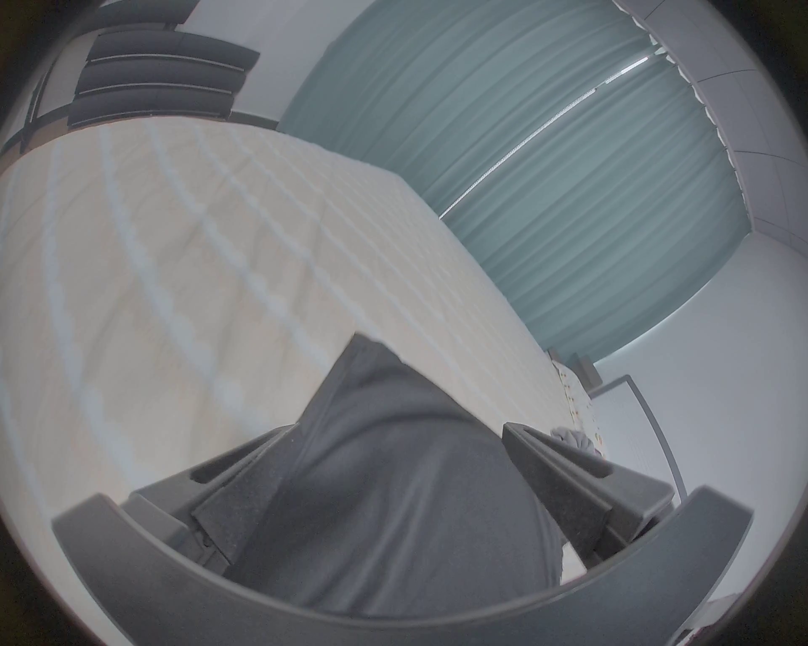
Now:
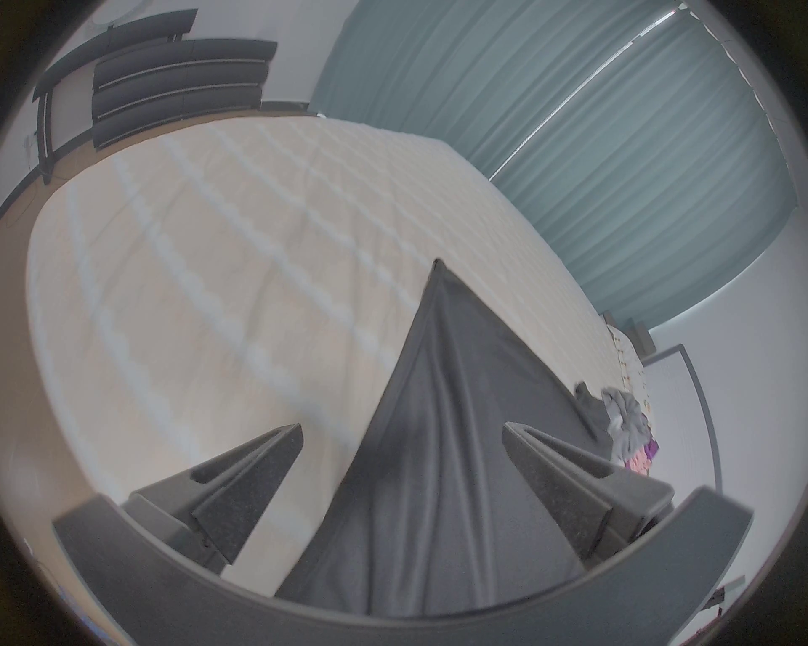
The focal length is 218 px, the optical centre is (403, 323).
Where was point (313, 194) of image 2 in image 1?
[218, 204]
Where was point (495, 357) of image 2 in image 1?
[420, 414]
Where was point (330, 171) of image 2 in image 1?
[251, 182]
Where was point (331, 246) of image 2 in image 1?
[215, 266]
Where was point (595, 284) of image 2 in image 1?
[540, 322]
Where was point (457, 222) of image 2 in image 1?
[394, 253]
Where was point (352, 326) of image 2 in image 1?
[213, 375]
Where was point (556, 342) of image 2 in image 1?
[499, 385]
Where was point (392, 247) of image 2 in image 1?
[298, 273]
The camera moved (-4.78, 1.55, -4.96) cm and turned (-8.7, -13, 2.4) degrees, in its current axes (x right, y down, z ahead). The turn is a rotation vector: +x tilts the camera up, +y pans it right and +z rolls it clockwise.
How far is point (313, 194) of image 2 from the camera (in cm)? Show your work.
Match in image 1: (218, 204)
Lens distortion: too large to triangulate
Depth by eye ≈ 23.9 cm
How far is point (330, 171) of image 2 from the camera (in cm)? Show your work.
Match in image 1: (251, 182)
Lens distortion: too large to triangulate
Depth by eye ≈ 28.4 cm
